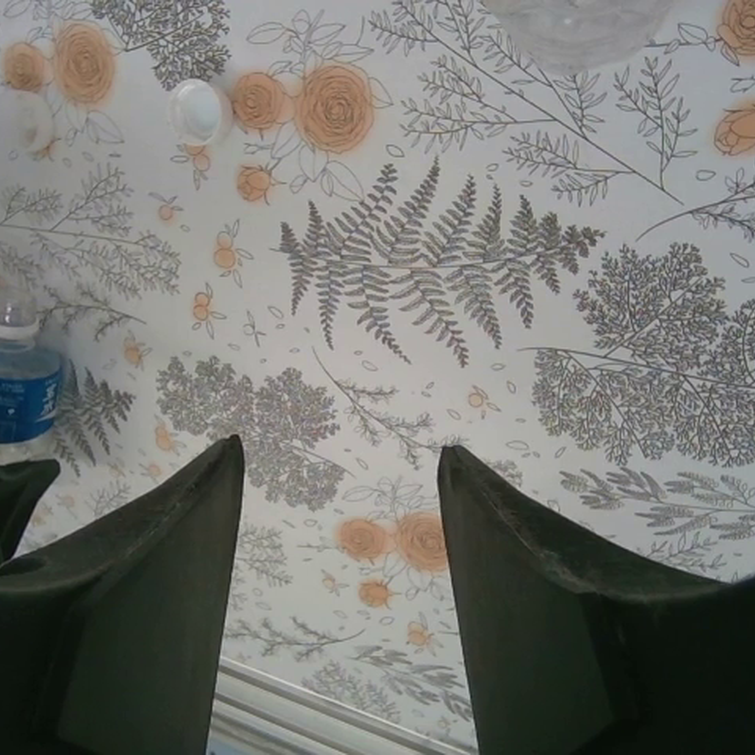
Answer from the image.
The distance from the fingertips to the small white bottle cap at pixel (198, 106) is 23.6cm.
